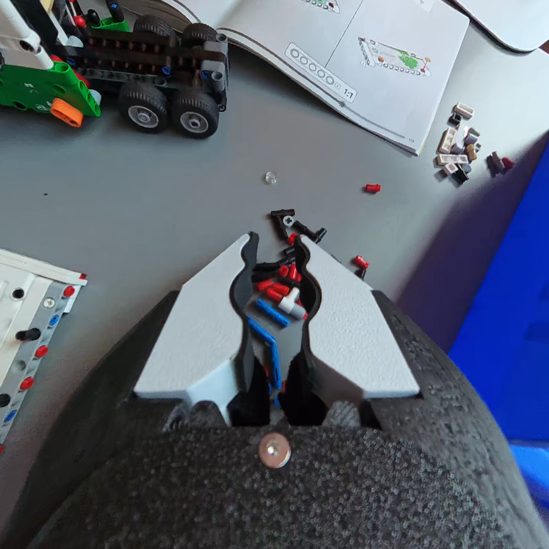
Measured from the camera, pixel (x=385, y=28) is 9 in away.
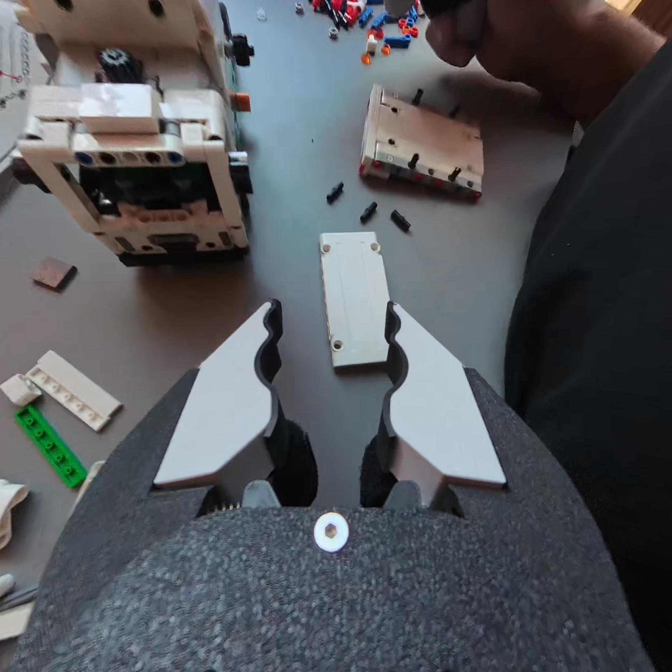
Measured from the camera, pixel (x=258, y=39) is 9 in away.
